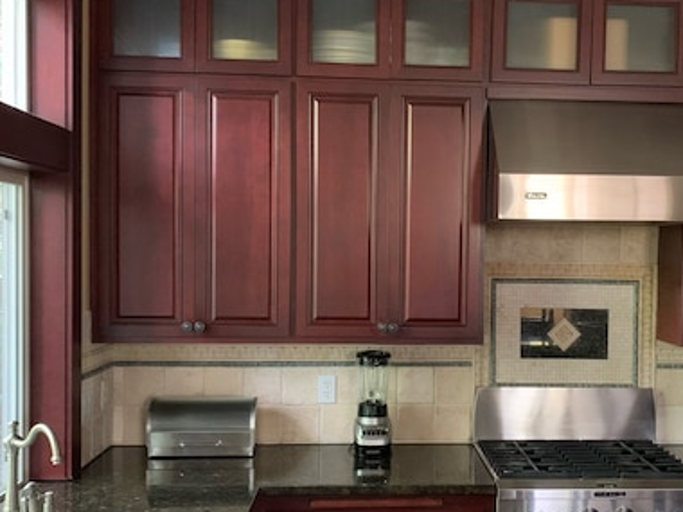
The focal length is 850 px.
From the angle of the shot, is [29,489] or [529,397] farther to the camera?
[529,397]

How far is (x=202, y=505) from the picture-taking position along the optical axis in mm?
2522

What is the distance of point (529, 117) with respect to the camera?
292 centimetres

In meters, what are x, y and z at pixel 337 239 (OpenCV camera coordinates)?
(-0.01, -0.06, 2.98)

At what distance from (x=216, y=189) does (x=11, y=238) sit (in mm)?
668

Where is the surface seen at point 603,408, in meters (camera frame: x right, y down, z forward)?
(1.03, 0.60, 3.26)

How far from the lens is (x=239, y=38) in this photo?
9.85ft

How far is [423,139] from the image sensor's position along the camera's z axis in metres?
2.97

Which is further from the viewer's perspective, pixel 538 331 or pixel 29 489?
pixel 538 331

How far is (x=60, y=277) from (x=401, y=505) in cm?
131

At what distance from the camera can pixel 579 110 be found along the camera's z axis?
9.69ft

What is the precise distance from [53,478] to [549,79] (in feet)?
7.01

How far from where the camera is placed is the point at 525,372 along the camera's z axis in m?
3.30

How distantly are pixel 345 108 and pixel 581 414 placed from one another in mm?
1493

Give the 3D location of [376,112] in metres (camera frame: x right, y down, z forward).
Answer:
(0.12, -0.50, 2.98)

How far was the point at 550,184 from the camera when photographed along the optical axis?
108 inches

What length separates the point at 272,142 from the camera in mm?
2989

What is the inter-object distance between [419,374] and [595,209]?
38.7 inches

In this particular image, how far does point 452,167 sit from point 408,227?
257 mm

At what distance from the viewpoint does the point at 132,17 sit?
301 centimetres
